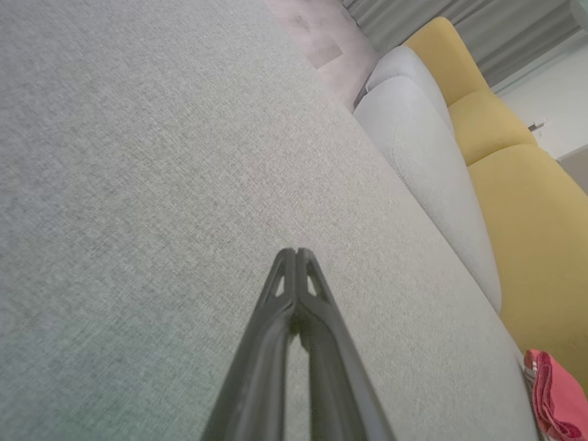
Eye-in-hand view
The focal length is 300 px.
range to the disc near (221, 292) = Not in frame
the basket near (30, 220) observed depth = Not in the image
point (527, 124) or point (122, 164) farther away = Point (527, 124)
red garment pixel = (559, 397)
